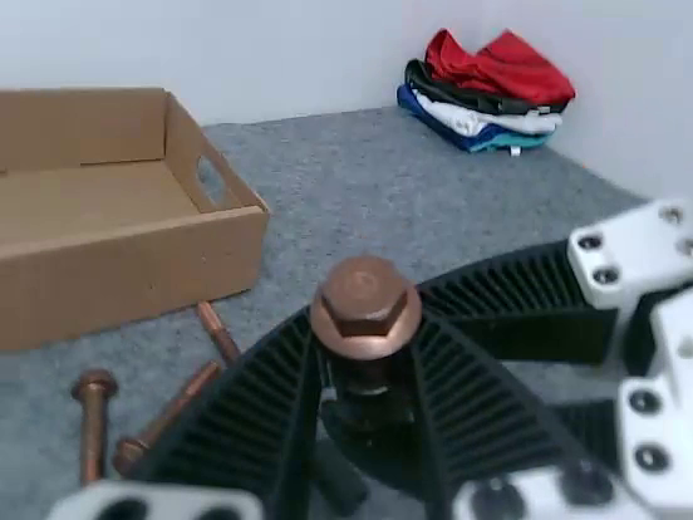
Prompt: Horizontally in the photo, is the path from the cardboard box at column 116, row 238 to the copper-coloured hex-flange metal bolt at column 367, row 307 to the right or to the left?
Response: right

Prompt: Would carrying the copper-coloured hex-flange metal bolt at column 367, row 307 to the cardboard box at column 116, row 238 move it farther from the camera or closer to the camera?
Response: farther

Prompt: Is the copper-coloured hex-flange metal bolt at column 367, row 307 less wide than 1.3 in?
Response: yes

Prompt: In the photo, is the copper-coloured hex-flange metal bolt at column 367, row 307 right or left of the copper bolt at column 96, row 387?
Response: right

Prompt: The copper bolt at column 96, row 387 doesn't move, so does the copper-coloured hex-flange metal bolt at column 367, row 307 have to travel farther from the camera or closer to the camera to get to it?
Response: farther

